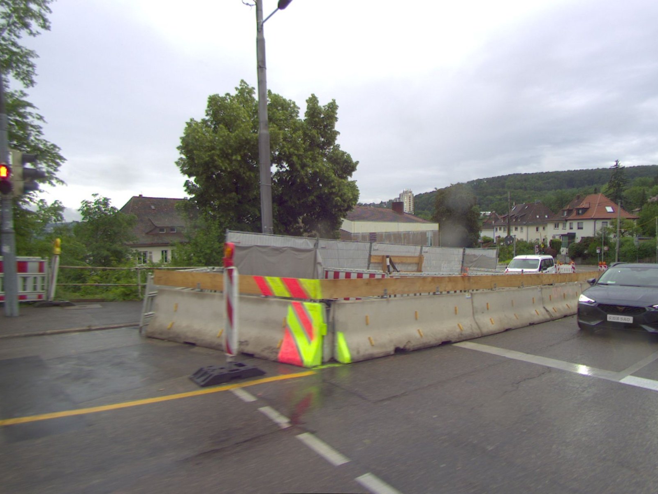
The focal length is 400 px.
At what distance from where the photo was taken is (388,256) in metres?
16.1

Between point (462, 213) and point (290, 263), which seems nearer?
point (290, 263)

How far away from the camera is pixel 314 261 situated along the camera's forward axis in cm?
1242

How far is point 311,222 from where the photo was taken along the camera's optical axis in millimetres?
18380

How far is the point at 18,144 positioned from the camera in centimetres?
1043

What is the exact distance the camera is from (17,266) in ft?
29.4

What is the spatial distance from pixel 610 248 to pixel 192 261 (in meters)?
73.6

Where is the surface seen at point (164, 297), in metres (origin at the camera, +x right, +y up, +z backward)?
(-2.89, -0.86, -7.07)

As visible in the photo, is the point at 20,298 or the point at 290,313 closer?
the point at 290,313

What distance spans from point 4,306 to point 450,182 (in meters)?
75.4

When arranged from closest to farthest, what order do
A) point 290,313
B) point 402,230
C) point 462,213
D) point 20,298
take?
point 290,313, point 20,298, point 402,230, point 462,213

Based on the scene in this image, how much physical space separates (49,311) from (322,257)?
23.8ft

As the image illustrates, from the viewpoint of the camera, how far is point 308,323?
5559 millimetres

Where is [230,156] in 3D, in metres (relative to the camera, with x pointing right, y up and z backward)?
(-3.24, 2.85, -13.22)

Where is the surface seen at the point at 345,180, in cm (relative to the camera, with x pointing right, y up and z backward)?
(70, 274, -1729)

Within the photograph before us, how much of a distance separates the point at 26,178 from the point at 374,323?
7479mm

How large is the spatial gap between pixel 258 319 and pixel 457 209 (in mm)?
71597

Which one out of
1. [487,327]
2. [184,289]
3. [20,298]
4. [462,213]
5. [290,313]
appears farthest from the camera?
[462,213]

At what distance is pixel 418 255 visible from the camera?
17688mm

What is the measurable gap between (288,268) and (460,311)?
5.27 metres

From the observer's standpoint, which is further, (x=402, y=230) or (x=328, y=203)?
(x=402, y=230)

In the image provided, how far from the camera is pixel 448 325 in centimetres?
748

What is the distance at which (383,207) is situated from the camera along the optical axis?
165 feet
